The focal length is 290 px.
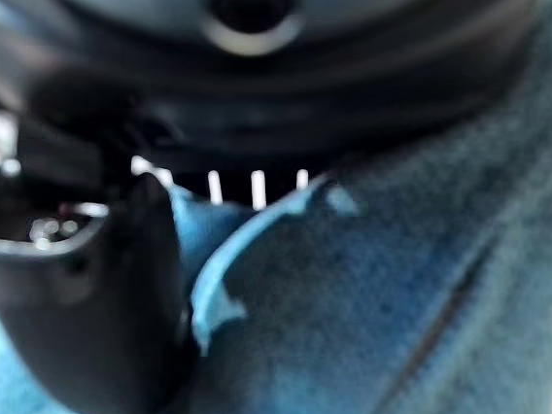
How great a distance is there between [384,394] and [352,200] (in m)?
0.055

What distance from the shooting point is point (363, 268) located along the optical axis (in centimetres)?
8.0

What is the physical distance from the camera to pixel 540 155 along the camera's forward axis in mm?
84

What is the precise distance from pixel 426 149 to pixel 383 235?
2.6 centimetres

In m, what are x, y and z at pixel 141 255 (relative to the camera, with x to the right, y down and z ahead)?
(-0.029, 0.010, 0.062)

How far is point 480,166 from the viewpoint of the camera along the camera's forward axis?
8.1cm

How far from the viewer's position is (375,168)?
0.083 metres

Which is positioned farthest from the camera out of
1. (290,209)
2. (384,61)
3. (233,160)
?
(290,209)

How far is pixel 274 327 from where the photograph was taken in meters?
0.086

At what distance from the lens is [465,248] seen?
3.18 inches

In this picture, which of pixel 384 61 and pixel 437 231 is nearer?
pixel 384 61

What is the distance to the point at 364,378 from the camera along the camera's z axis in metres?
0.080

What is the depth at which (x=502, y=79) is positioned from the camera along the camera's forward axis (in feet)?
0.209

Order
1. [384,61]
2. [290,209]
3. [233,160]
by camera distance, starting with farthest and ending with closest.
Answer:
[290,209], [233,160], [384,61]

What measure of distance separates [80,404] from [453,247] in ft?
0.355

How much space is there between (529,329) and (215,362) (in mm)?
92

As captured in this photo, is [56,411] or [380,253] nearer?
[380,253]

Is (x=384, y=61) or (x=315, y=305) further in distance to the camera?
(x=315, y=305)

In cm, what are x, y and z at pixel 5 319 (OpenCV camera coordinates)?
(-5.7, 2.3, 5.9)

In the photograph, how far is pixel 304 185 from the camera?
9.3 cm

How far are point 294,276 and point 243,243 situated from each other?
0.019 m

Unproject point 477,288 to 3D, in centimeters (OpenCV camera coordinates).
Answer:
(5.6, 2.3, 8.0)

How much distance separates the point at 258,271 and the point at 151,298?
0.033m
